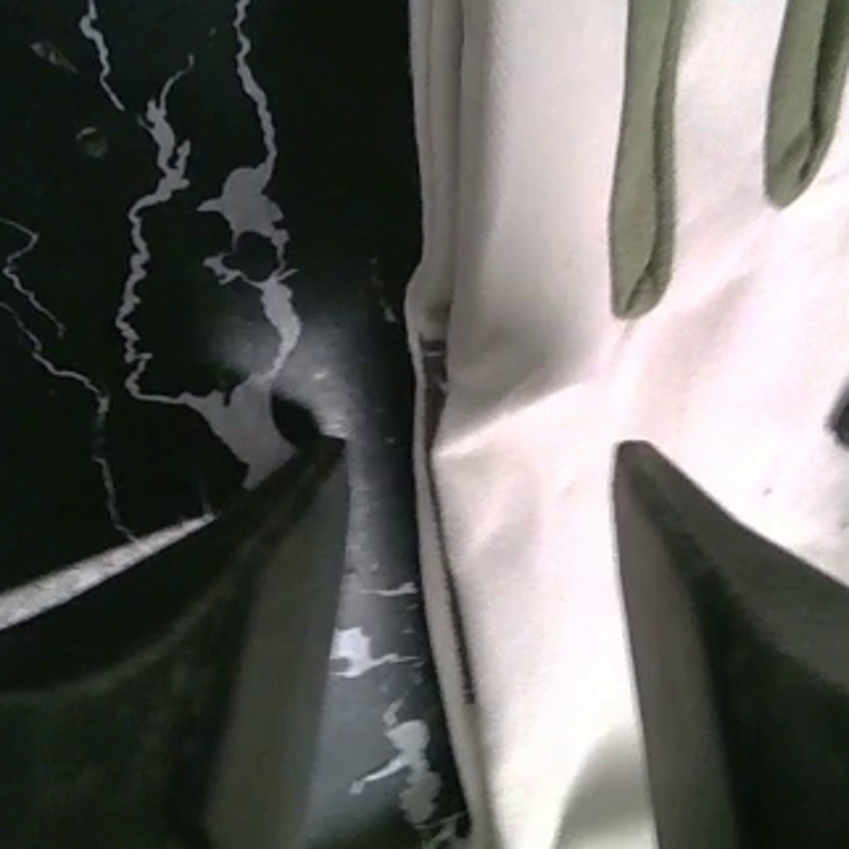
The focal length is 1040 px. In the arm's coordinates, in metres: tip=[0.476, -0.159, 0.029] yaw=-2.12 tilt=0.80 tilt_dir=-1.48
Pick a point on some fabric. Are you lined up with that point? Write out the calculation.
Fabric: pixel (758, 130)
Going straight down, the gripper lands at: (475, 458)
Error right in the picture ≈ 0.054 m
Error up in the picture ≈ 0.040 m
Picture right, in the arm's axes = (cos(yaw), sin(yaw)) = (cos(-2.12), sin(-2.12)) = (-0.522, -0.853)
Picture up, in the arm's axes = (-sin(yaw), cos(yaw)) = (0.853, -0.522)
Move = error right × picture right + error up × picture up = 0.054 × (-0.522, -0.853) + 0.040 × (0.853, -0.522) = (0.006, -0.067) m
Goal = tip + move = (0.476, -0.159) + (0.006, -0.067) = (0.482, -0.226) m
Distance to move = √(0.006² + (-0.067)²) = 0.067 m
Lined up (within 0.02 m)? 0.067 ≥ 0.02, so no
